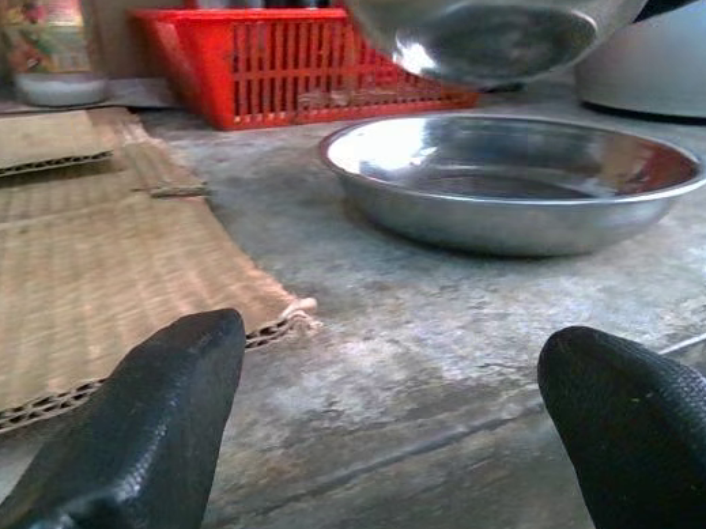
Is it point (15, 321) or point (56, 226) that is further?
point (56, 226)

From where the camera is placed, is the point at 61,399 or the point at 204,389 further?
the point at 61,399

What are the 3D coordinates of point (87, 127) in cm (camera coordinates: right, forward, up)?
(-17.1, 36.1, 8.9)

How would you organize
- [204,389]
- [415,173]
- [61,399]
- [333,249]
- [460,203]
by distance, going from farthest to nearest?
1. [415,173]
2. [333,249]
3. [460,203]
4. [61,399]
5. [204,389]

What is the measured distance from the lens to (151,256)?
0.192m

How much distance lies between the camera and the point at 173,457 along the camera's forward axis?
0.215ft

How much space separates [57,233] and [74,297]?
0.198ft

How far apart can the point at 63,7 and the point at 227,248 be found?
37.8 centimetres

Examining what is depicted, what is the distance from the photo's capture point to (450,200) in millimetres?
182

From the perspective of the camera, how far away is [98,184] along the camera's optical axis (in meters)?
0.268

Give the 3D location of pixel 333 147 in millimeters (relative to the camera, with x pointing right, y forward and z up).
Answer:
(-8, 250, 52)

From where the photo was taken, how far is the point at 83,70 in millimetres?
481

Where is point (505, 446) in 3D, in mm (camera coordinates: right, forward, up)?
(38, 134, -45)

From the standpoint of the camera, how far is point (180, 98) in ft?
1.654

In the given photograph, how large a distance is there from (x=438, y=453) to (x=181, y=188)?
0.179 meters

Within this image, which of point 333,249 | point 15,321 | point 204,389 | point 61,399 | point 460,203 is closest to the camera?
point 204,389

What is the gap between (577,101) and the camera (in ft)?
1.846

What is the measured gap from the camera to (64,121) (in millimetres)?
367

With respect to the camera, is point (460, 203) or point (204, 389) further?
point (460, 203)

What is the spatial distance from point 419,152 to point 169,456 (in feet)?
0.840

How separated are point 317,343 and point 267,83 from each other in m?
0.310

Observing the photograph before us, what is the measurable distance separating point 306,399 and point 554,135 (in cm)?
22.1

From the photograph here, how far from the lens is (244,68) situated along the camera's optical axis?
1.324ft
